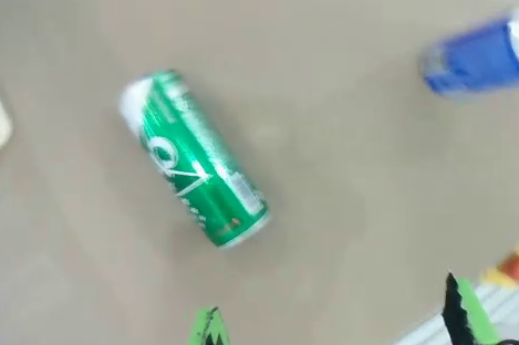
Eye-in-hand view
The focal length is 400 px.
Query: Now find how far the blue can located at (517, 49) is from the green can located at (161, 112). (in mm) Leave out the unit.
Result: 239
